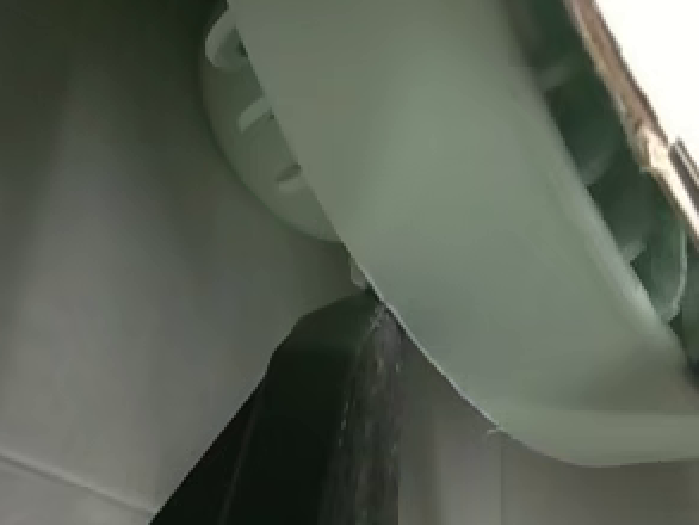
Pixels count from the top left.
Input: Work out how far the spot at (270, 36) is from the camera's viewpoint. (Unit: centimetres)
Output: About 8.1 centimeters
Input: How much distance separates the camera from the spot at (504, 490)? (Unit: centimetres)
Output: About 17.6 centimeters
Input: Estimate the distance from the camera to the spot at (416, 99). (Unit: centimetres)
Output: About 7.9 centimeters
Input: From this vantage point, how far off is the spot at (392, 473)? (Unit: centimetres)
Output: About 8.8 centimeters
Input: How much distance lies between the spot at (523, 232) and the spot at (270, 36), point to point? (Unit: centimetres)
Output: About 2.7 centimeters
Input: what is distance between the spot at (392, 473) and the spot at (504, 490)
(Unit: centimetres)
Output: About 9.4 centimeters
